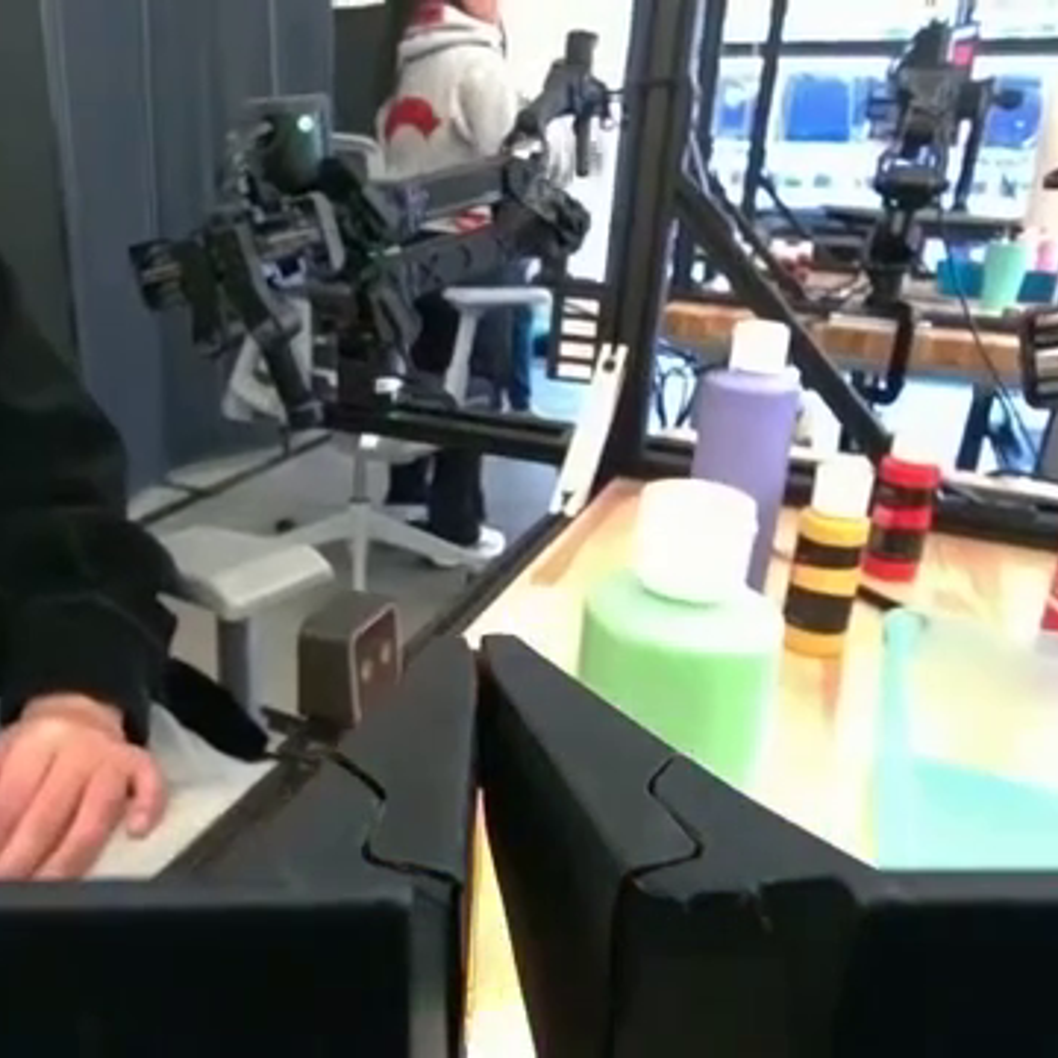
> I'm about to grab the white cap at (x=692, y=539). How wide is it? Tell me briefly.
Somewhere near 2.8cm.
> What is the depth value of the white cap at (x=692, y=539)? Answer in a sentence.
Its depth is about 22.7cm.
